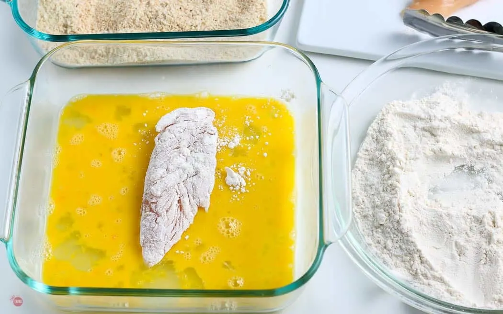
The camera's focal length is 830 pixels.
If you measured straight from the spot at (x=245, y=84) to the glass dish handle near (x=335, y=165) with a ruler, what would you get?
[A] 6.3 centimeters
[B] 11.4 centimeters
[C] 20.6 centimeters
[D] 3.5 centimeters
B
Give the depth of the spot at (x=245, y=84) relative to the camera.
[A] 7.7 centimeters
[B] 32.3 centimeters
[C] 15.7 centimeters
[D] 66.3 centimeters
D
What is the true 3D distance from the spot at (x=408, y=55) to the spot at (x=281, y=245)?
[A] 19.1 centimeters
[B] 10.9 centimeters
A
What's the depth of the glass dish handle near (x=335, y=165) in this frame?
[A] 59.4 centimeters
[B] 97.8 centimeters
A
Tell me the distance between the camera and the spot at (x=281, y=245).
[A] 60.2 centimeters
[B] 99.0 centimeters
A
